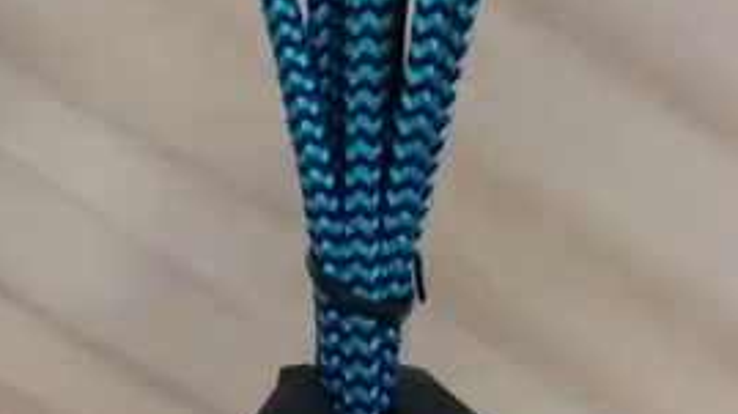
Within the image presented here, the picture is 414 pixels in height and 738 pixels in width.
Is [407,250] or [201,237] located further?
[201,237]

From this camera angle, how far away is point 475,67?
17.5 centimetres

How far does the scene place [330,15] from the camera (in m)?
0.09

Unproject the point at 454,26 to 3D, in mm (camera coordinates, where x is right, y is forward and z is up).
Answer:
(8, 85, 17)

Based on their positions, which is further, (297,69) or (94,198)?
(94,198)

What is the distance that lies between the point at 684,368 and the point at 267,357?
0.08m

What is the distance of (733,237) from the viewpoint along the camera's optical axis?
0.585ft

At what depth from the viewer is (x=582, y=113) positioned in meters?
0.18

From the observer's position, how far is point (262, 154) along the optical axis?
0.17 m

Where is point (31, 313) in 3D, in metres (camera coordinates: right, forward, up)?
(-0.069, 0.175, -0.022)

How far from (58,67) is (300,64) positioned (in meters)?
0.10

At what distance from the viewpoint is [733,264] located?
179 millimetres

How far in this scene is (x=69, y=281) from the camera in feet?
0.57

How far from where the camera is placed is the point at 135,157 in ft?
0.57

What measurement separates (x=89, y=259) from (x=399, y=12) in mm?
110

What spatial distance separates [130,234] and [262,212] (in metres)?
0.03

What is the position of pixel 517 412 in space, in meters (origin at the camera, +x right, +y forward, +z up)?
(0.029, 0.179, -0.041)

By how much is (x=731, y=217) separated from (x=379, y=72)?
0.377 ft

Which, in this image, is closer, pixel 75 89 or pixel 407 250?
pixel 407 250

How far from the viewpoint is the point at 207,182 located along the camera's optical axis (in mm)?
175

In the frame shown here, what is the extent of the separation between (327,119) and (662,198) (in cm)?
10.6
